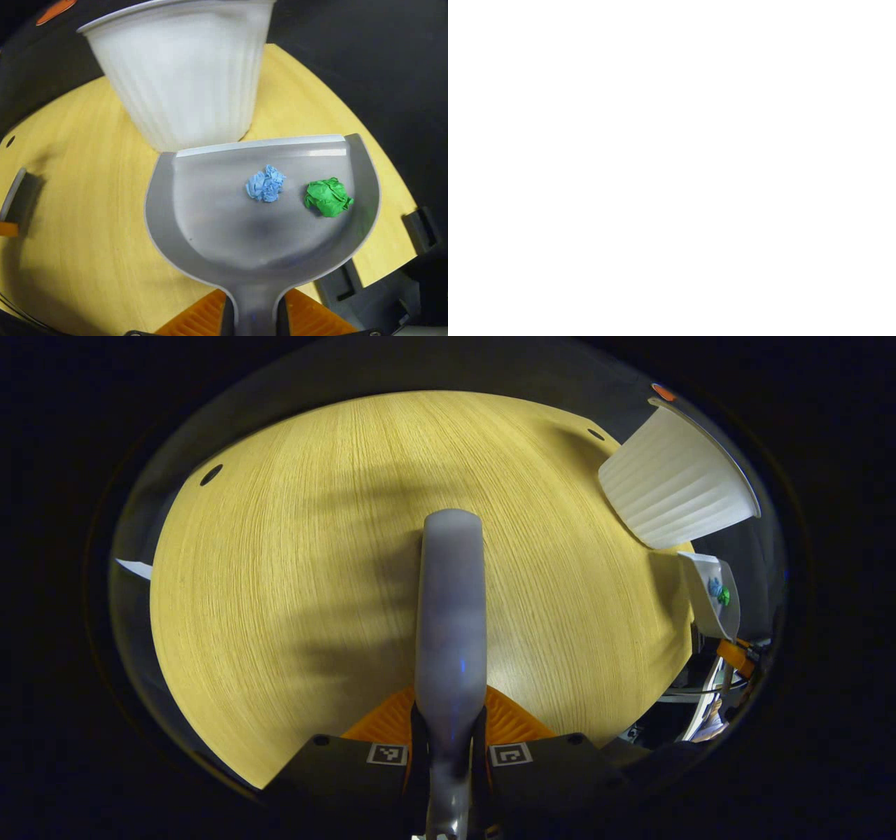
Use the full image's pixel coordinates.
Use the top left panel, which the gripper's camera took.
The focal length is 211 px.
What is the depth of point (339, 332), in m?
0.073
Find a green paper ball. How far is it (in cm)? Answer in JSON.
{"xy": [327, 197], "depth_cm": 15.4}
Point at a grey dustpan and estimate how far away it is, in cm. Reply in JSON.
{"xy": [221, 231], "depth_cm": 17.3}
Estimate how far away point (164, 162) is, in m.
0.188
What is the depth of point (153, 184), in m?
0.171
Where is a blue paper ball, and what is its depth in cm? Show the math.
Pixel: (265, 183)
Edges: (251, 175), (279, 193)
Span in pixels = sqrt((279 - 251)^2 + (193 - 175)^2) = 33 px
Physical span: about 2.9 cm
Depth = focal length * physical span / span in pixels = 211 * 2.9 / 33 = 18.5 cm
